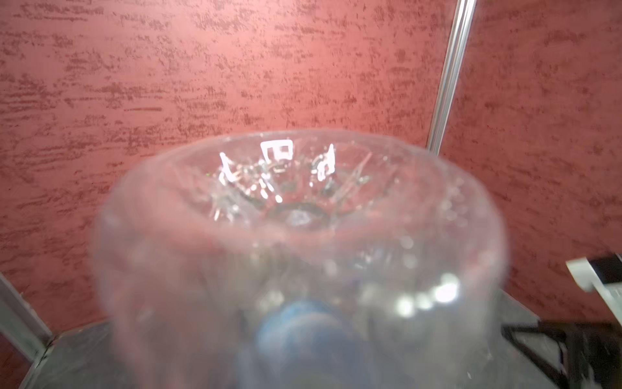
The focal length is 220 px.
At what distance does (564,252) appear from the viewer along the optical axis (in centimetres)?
53.5

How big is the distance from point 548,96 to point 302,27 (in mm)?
590

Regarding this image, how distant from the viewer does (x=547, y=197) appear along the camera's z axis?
54.4 centimetres

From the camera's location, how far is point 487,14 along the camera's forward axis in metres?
0.589

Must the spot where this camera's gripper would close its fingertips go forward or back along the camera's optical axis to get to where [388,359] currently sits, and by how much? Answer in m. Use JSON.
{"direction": "back", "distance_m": 0.029}

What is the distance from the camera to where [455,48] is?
65.9 centimetres

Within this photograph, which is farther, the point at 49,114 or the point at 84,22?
the point at 49,114

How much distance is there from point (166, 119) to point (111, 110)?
8.9 cm

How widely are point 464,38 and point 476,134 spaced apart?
0.264m

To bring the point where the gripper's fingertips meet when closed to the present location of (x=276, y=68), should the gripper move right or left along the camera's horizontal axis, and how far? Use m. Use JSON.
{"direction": "left", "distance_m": 0.073}

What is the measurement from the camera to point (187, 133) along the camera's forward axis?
479mm

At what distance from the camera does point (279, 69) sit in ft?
1.634

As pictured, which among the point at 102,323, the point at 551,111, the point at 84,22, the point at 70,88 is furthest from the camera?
the point at 102,323

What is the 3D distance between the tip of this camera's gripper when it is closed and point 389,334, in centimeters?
27.4

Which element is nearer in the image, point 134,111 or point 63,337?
point 134,111

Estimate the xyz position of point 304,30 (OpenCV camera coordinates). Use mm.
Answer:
(-10, -338, 487)

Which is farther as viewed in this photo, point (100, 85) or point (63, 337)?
point (63, 337)

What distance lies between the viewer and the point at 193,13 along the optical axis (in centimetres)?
40.5

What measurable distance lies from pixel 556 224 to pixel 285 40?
0.767 metres

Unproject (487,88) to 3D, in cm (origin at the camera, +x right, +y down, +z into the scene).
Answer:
(50.7, -27.8, 61.9)

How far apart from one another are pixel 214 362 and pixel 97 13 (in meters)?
0.524

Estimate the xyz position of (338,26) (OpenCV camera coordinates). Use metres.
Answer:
(0.069, -0.366, 0.512)

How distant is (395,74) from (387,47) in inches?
2.75

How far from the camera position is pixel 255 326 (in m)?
0.135

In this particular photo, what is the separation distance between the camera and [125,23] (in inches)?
14.86

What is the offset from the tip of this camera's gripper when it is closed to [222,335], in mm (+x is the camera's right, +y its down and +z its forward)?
(-56, 37, 50)

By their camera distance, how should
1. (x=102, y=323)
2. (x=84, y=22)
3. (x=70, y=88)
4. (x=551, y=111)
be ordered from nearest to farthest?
(x=84, y=22) → (x=70, y=88) → (x=551, y=111) → (x=102, y=323)
